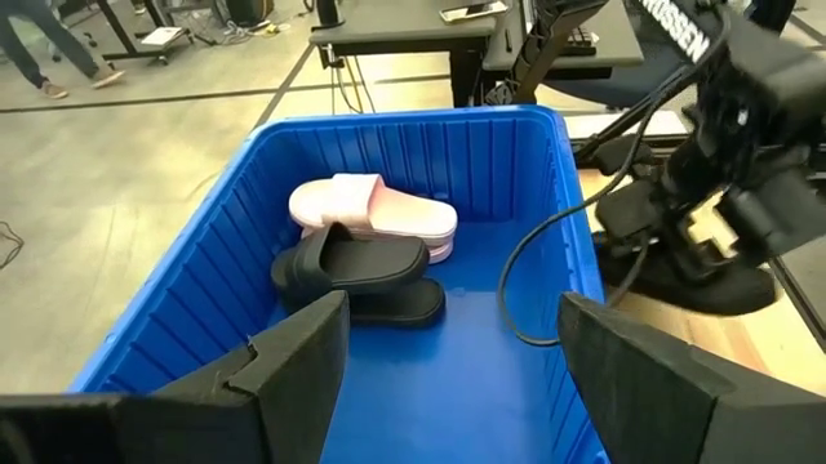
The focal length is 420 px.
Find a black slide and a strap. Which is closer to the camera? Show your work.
Black slide: pixel (374, 268), depth ≈ 53.1 cm
Strap: pixel (351, 191), depth ≈ 61.2 cm
Comparison: 53.1 < 61.2
Closer to the camera: black slide
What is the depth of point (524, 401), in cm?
48.9
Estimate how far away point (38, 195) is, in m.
2.539
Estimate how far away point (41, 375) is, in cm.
162.7
